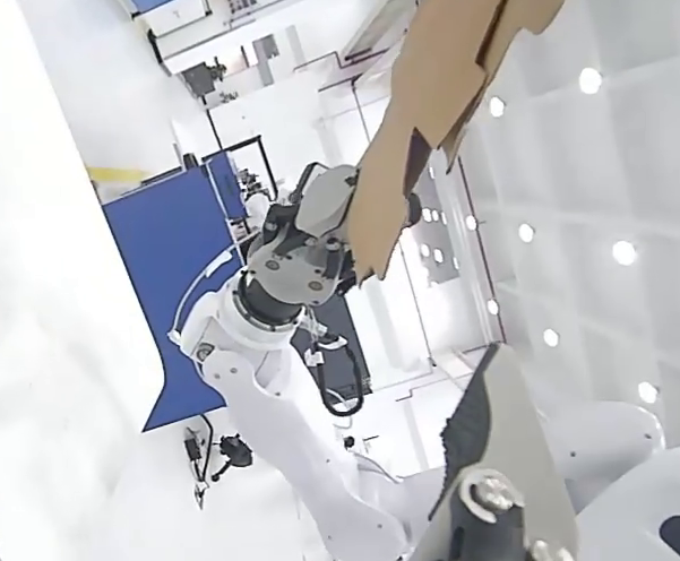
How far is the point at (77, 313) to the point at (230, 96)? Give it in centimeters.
~771.7 cm
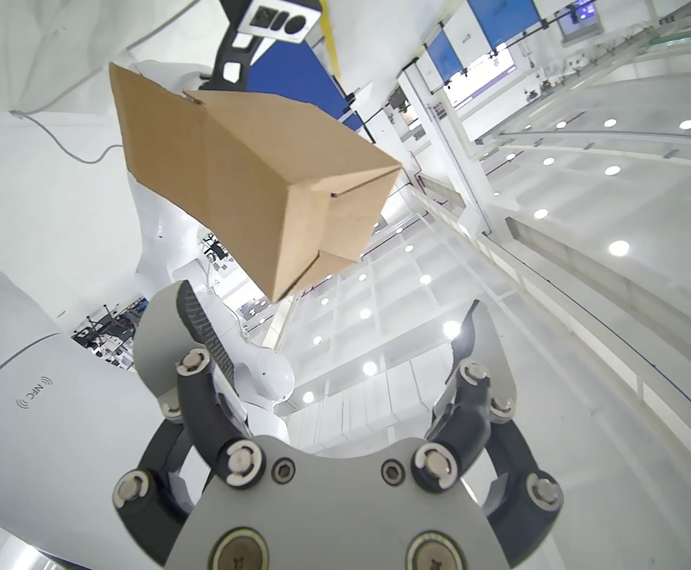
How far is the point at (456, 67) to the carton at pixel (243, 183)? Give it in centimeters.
~644.0 cm
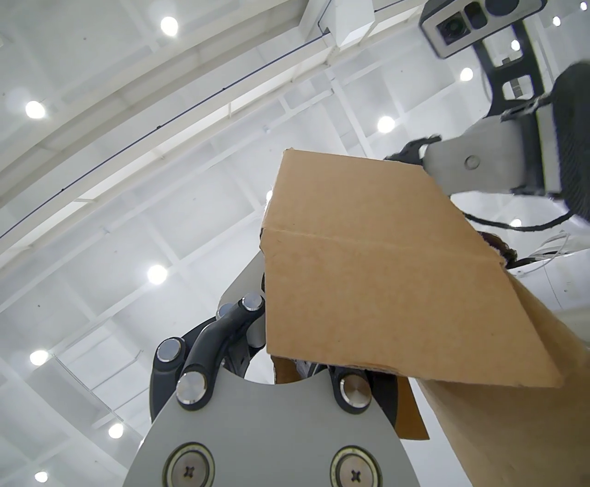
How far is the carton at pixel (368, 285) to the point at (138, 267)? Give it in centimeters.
~472.8 cm
